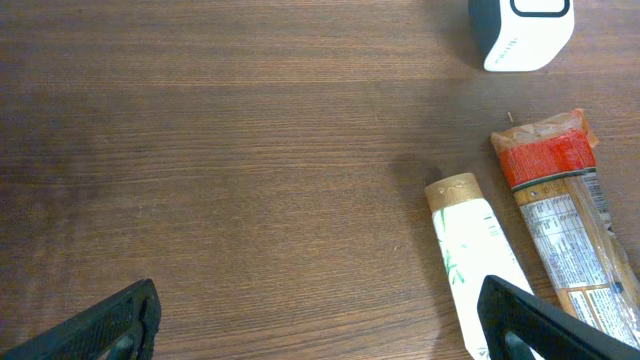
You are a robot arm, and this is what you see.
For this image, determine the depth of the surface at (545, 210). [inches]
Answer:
About 11.5 in from the camera.
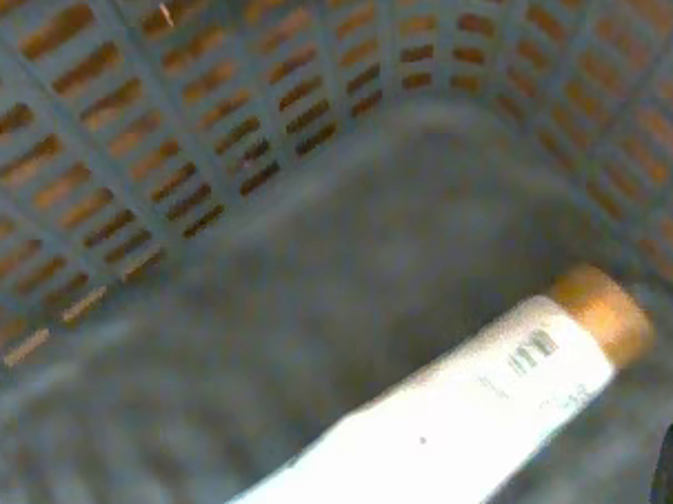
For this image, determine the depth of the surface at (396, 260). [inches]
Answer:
About 15.0 in from the camera.
